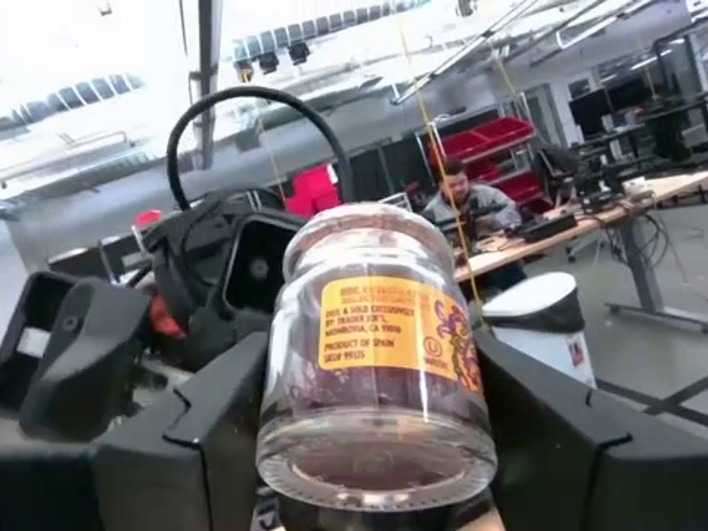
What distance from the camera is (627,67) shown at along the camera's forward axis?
513.7 centimetres

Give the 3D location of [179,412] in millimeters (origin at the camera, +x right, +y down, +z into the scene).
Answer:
(-25, 21, 65)

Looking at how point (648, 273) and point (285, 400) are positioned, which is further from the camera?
point (648, 273)

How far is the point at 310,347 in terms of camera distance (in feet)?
0.26

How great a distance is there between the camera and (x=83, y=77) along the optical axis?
346.6 cm

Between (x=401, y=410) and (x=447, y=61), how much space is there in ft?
17.56

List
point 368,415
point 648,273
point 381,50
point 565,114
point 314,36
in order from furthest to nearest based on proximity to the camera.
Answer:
point 565,114
point 381,50
point 314,36
point 648,273
point 368,415

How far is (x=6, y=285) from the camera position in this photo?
4352mm

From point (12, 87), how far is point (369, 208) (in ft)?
13.99

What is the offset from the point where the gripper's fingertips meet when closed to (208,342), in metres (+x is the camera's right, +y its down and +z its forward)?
(-0.061, 0.012, 0.079)

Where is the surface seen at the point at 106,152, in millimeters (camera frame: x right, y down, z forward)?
(-2305, -1052, 4268)

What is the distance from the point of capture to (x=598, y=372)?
250.3 centimetres

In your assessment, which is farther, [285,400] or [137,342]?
[137,342]

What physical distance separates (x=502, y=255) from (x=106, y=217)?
3.92 metres

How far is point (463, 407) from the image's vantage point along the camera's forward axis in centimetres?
7.4

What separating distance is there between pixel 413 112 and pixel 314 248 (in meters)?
5.20

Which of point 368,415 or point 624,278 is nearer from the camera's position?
point 368,415

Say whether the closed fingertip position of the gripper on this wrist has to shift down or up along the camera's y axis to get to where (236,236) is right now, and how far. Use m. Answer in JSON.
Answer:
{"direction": "up", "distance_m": 0.032}

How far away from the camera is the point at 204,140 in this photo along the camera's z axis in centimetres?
437.0

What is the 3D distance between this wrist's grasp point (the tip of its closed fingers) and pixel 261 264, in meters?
0.11

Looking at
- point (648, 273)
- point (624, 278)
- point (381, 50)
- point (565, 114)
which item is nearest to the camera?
point (648, 273)

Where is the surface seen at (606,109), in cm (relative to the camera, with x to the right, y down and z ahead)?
(255.3, -157.9, 503.5)

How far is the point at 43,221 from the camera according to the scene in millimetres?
4442

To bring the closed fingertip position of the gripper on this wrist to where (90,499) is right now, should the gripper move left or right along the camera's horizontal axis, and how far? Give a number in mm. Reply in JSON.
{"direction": "left", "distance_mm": 22}

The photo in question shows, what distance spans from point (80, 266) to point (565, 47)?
5325mm

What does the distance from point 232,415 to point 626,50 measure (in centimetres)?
618.6

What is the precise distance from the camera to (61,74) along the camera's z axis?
3364 millimetres
